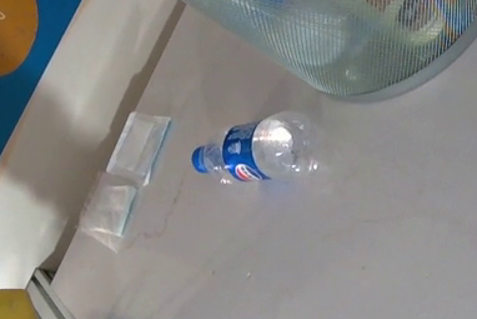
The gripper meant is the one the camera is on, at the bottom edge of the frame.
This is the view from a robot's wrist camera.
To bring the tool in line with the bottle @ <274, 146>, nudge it right.
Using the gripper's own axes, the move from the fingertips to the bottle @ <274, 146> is 1.1 cm right, 12.9 cm down and 31.8 cm forward.
